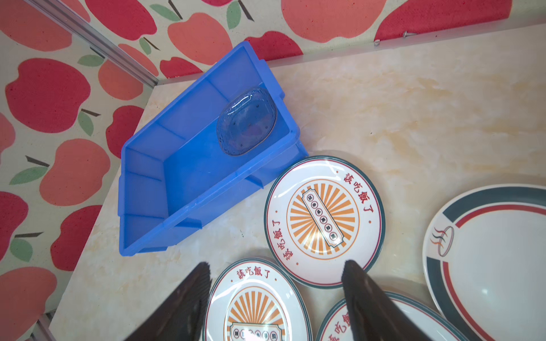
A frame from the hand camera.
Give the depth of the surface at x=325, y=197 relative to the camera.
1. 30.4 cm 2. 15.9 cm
1.
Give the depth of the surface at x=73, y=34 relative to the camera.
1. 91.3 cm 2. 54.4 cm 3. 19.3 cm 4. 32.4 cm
2.
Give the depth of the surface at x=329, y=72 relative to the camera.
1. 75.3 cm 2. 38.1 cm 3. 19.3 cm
2.
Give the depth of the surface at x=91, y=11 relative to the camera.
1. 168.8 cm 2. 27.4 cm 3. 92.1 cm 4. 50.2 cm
4.
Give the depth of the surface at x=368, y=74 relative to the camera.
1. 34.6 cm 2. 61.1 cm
1.
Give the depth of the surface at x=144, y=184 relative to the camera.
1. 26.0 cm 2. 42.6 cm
2.
